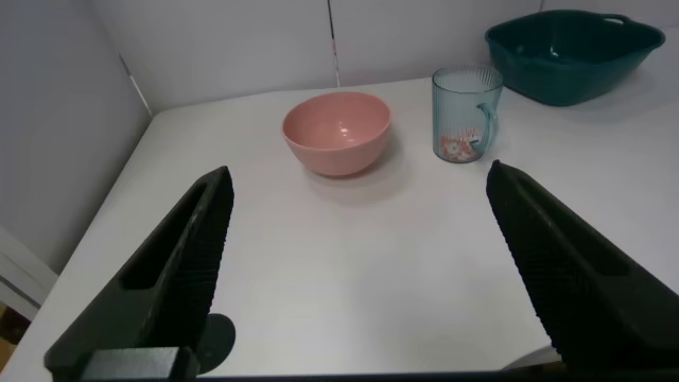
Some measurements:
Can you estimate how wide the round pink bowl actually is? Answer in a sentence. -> It measures about 14.0 centimeters.
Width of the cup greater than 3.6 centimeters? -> Yes.
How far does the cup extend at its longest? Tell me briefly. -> Maybe 12.5 centimeters.
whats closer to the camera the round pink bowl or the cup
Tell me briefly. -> the cup
